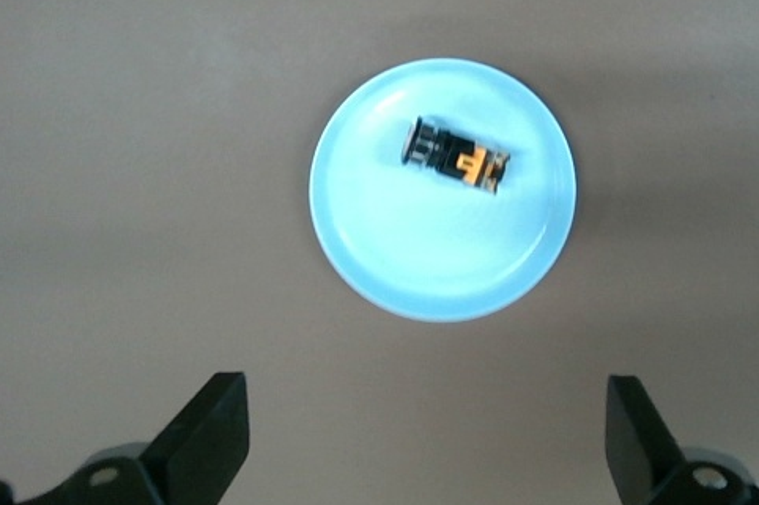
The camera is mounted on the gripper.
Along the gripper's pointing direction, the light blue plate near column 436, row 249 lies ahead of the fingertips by 0.281 m.
